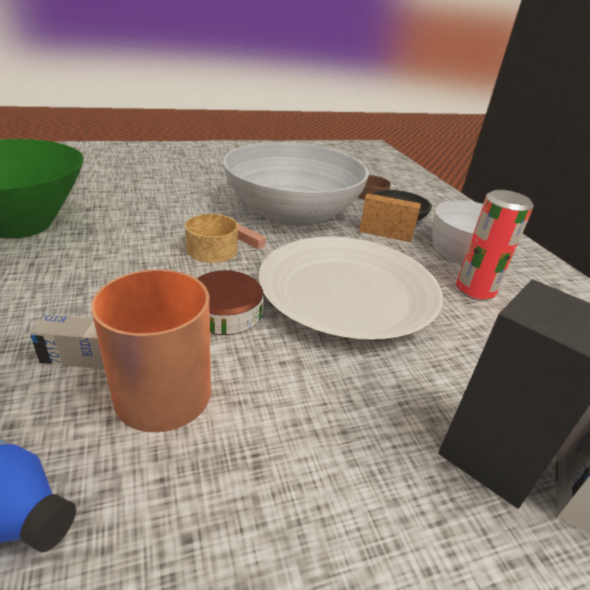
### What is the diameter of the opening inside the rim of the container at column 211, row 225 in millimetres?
67

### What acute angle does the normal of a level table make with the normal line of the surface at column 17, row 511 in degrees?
39

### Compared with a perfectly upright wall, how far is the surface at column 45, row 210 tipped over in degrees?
34

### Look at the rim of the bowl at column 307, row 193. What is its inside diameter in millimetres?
226

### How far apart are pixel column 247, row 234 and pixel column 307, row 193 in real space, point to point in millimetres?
104

